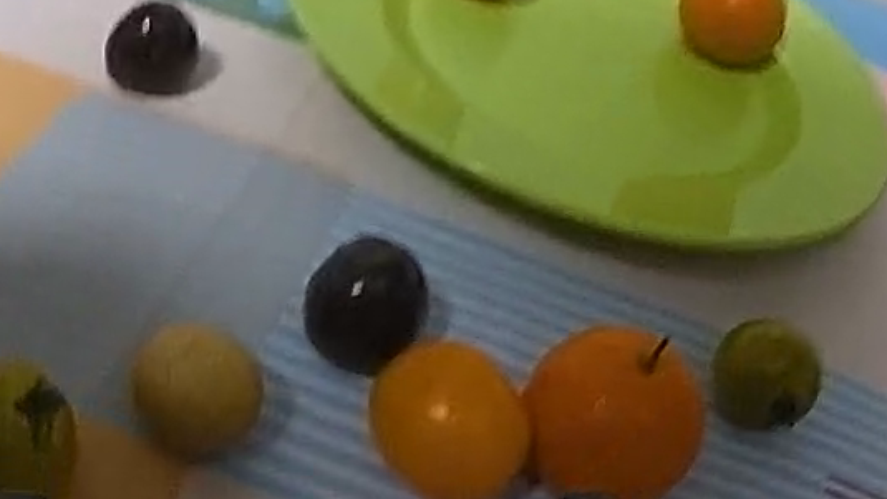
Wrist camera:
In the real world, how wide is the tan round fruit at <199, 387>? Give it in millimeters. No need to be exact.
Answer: 28 mm
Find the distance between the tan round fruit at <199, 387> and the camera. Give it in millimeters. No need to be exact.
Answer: 198 mm
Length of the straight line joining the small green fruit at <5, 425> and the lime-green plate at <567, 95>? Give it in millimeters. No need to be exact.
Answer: 213 mm
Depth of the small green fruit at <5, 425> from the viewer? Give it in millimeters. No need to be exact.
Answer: 180 mm
